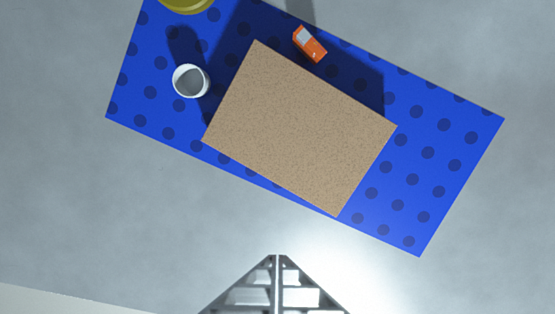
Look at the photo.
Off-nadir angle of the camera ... 11°
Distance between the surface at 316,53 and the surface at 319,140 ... 4 inches
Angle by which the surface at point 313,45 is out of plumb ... 90°
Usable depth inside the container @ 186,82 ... 1 inch
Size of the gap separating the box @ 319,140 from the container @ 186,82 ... 1 inch
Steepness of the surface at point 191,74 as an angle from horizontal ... 1°
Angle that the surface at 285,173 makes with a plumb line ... 90°
